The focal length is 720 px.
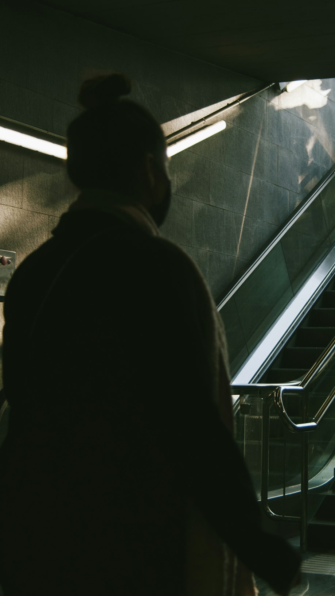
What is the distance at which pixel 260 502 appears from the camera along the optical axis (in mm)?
5079

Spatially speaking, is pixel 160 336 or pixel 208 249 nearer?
pixel 160 336

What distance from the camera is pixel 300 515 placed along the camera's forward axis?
4990 mm

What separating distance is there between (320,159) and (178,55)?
3783mm

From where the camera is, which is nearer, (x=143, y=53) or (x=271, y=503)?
(x=271, y=503)

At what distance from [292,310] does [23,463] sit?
7.28 m

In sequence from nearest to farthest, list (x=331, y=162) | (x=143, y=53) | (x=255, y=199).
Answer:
(x=143, y=53)
(x=255, y=199)
(x=331, y=162)

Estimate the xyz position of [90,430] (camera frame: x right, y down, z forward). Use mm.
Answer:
(-108, 186, 1005)

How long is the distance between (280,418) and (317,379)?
774mm

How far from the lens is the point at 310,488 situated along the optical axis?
5226 millimetres

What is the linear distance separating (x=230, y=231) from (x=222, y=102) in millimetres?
1415

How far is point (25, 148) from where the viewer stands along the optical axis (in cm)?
520

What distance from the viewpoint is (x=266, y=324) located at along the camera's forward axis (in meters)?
7.81

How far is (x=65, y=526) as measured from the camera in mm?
1008

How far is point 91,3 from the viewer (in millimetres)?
5479

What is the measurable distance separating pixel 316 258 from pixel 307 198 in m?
1.00

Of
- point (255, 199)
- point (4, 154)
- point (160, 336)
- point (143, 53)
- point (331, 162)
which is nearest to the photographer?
point (160, 336)

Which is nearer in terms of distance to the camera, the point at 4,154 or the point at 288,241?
the point at 4,154

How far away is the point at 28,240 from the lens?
5.18 meters

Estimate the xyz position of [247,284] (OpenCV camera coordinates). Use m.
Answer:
(0.86, -0.14, 7.67)

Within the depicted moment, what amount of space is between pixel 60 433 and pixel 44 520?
125 mm

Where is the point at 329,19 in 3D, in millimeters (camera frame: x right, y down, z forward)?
(1329, -2283, 5833)

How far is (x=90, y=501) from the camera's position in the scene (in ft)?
3.26
